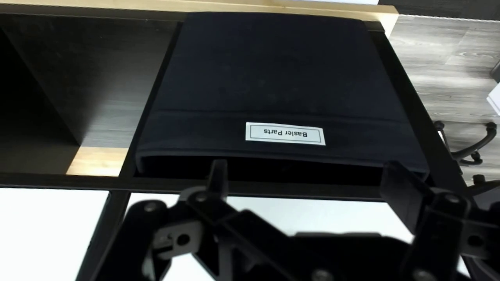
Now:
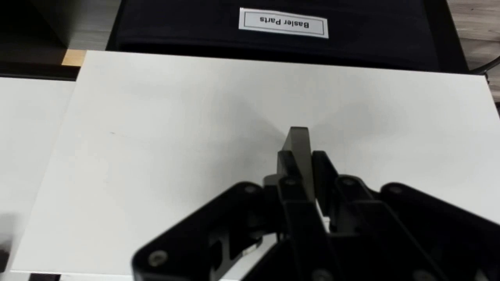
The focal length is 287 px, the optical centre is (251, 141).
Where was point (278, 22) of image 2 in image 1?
[280, 133]
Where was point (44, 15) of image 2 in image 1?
[64, 118]
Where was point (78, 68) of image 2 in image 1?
[98, 177]
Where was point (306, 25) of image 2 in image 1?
[304, 135]
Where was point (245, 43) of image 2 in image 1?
[252, 152]
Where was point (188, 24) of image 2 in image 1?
[200, 137]
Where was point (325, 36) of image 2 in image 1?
[323, 143]
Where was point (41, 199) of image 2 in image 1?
out of view
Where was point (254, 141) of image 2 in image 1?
hidden
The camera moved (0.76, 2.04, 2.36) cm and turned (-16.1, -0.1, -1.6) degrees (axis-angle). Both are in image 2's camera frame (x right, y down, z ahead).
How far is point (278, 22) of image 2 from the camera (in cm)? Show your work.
Same point in image 1: (280, 133)
Lens distortion: small
With the camera's turn undone = (280, 133) rotated by (16.1, 0.1, 1.6) degrees = (283, 50)
Shift in y = 50 - 22 = 28 px
Pixels from centre = 50 - 141 = -91 px
Depth = (focal length * move down - pixels from centre * move ahead) / shift = (287 * 2.04 - (-91) * 2.36) / 28 = (585.48 - (-214.76)) / 28 = 800.24 / 28 = 28.6 cm
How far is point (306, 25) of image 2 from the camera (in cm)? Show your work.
Same point in image 1: (304, 135)
Lens distortion: small
With the camera's turn undone = (304, 135) rotated by (16.1, 0.1, 1.6) degrees = (308, 53)
Shift in y = 53 - 25 = 28 px
Pixels from centre = 53 - 141 = -88 px
Depth = (focal length * move down - pixels from centre * move ahead) / shift = (287 * 2.04 - (-88) * 2.36) / 28 = (585.48 - (-207.68)) / 28 = 793.16 / 28 = 28.3 cm
